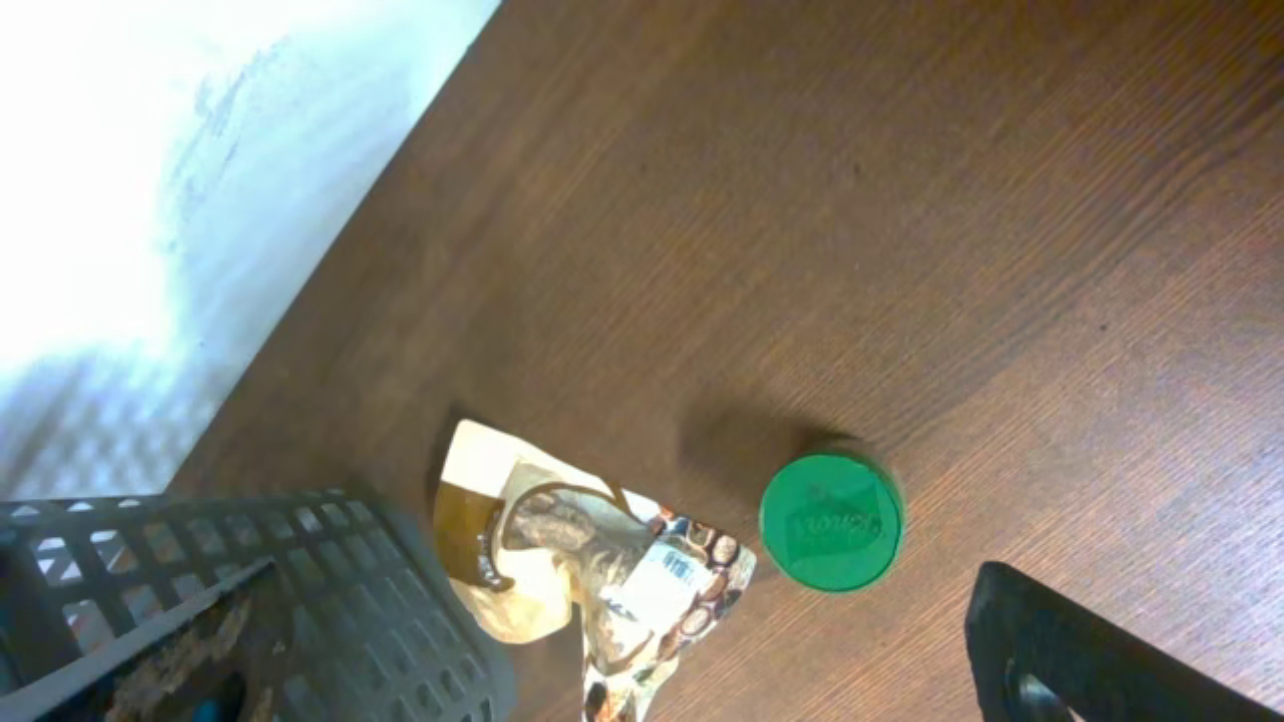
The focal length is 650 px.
Determine the physical width of the green lid near <831, 514>. (Unit: centimeters) around 6.5 centimetres
How far from the snack bag near <554, 540> is the green lid near <831, 514> (centimeters)? around 18.8 centimetres
Please tell me the depth of the snack bag near <554, 540> as seen from the camera. (Unit: centimeters) around 41.8 centimetres
What's the camera's distance to the green lid near <831, 514> (centimeters)? around 30.6 centimetres
